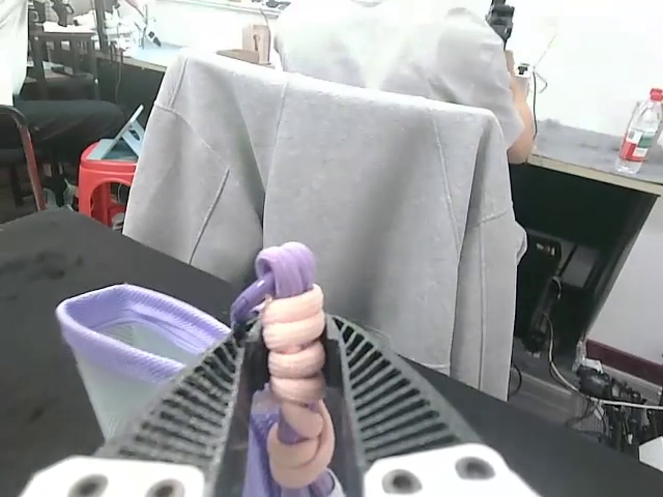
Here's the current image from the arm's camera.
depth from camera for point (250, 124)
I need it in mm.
About 570 mm.
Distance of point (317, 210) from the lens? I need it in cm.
It's roughly 55.1 cm from the lens.
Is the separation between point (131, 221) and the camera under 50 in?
yes
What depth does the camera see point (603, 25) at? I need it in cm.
About 139.9 cm from the camera.
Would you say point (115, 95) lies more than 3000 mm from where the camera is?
no
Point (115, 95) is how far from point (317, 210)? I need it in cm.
Around 178.8 cm, point to point.
